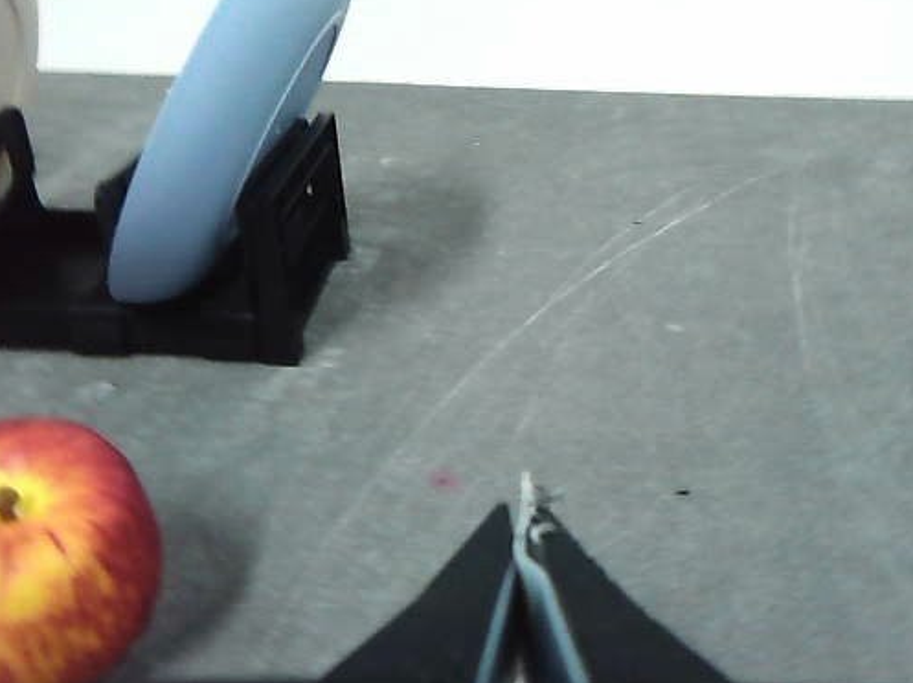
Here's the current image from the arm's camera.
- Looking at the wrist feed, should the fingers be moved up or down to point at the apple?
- Down, as the camera sees it.
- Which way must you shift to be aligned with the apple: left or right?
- It's left for the apple.
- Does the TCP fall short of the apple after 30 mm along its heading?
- Yes.
